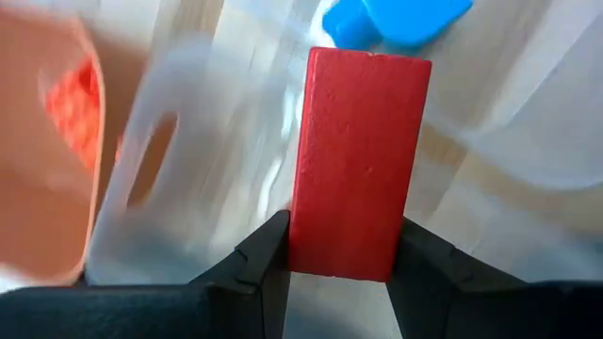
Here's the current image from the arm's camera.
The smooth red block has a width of 1.2 inches.
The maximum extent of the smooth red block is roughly 2.4 inches.
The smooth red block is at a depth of 3.0 inches.
